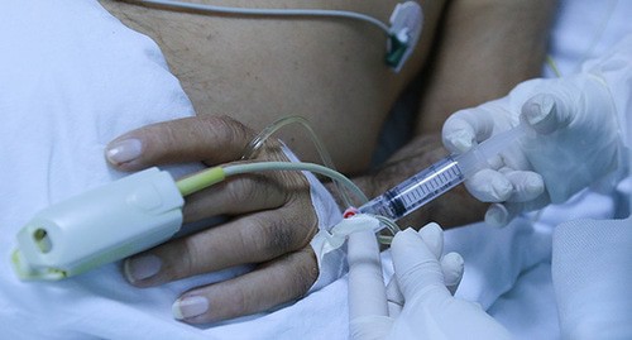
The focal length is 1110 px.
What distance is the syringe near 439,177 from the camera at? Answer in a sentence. From the lens, the syringe near 439,177 is about 541 millimetres away.
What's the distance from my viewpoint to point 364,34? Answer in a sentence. From where the picture was taken, point 364,34 is about 619 millimetres away.
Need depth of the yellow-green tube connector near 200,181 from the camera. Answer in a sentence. The camera is separated from the yellow-green tube connector near 200,181 by 448 millimetres.
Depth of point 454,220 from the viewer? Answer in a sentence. In this image, the depth of point 454,220 is roughly 631 millimetres.
